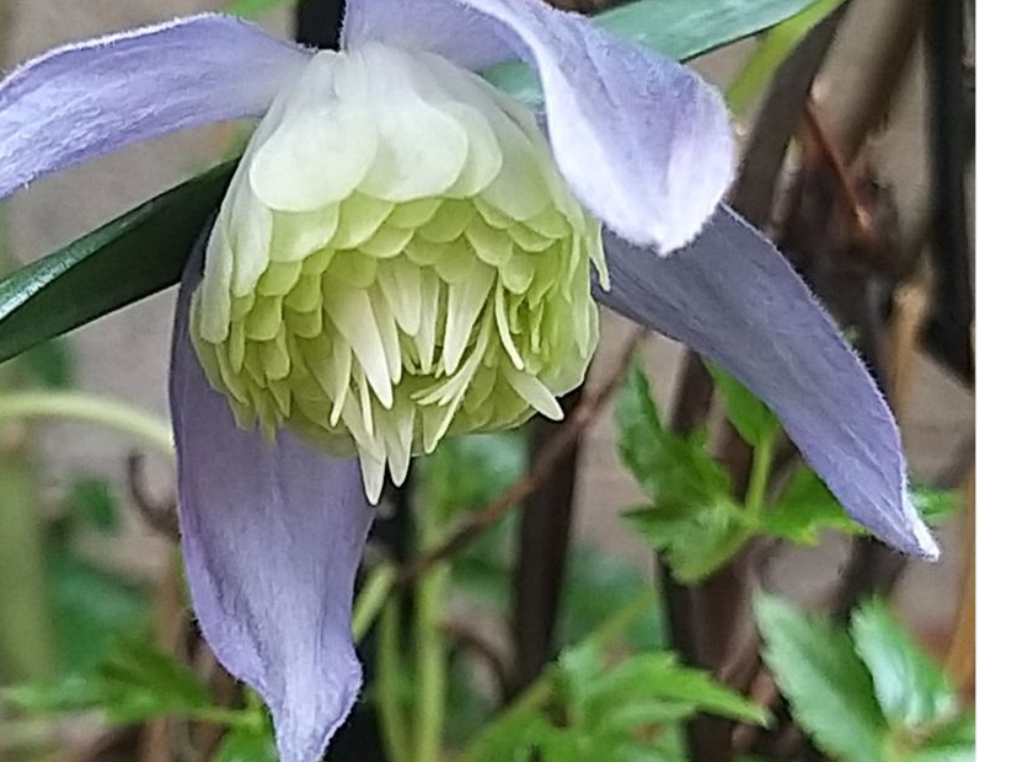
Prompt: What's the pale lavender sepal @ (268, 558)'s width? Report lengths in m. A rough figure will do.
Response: Maybe 0.01 meters.

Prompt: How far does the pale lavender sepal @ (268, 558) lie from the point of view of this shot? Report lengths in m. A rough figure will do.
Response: Its depth is about 0.12 meters.

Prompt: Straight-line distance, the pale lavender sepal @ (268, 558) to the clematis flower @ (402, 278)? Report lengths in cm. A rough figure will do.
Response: approx 2 centimeters

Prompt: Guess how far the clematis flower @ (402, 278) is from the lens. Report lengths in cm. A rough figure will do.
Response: 11 centimeters or so.

